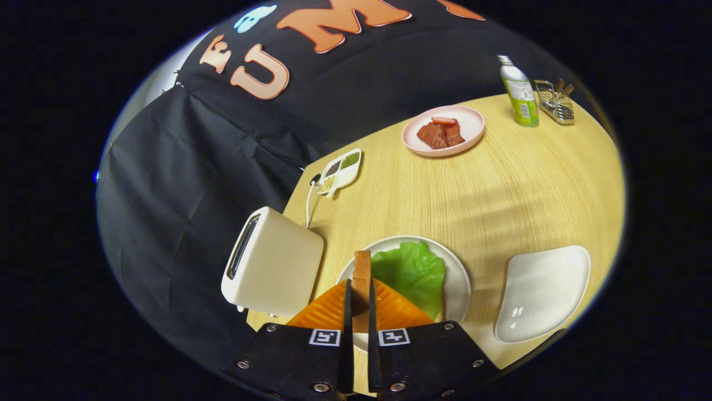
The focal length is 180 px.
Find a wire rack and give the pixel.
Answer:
(555,102)

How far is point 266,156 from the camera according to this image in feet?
3.132

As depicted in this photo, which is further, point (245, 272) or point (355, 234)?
point (355, 234)

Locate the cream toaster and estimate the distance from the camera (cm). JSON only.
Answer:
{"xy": [272, 262], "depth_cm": 27.0}

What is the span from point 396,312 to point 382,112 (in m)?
0.702

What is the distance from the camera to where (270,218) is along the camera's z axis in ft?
0.946

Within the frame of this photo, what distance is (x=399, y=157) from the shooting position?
427 mm

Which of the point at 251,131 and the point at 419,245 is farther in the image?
the point at 251,131

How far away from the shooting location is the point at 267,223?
28.2 cm

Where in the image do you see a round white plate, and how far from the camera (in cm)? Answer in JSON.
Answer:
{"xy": [459, 278], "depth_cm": 18.7}

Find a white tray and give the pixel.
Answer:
(542, 292)

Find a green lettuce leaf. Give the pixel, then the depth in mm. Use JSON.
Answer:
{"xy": [410, 273], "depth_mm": 223}

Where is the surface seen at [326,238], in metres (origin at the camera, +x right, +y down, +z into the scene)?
(-0.083, 0.084, 0.423)

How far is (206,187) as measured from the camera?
68.0 cm

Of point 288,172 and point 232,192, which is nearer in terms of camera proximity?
point 232,192

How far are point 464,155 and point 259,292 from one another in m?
0.465

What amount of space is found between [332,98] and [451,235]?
0.682 metres

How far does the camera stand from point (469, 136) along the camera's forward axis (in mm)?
310

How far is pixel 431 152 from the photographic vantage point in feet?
1.102

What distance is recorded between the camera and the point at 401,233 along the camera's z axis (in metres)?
0.305

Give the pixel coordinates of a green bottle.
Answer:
(519, 92)

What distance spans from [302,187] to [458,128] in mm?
595

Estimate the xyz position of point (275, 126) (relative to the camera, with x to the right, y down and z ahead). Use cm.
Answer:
(-46.0, -50.0, 81.3)
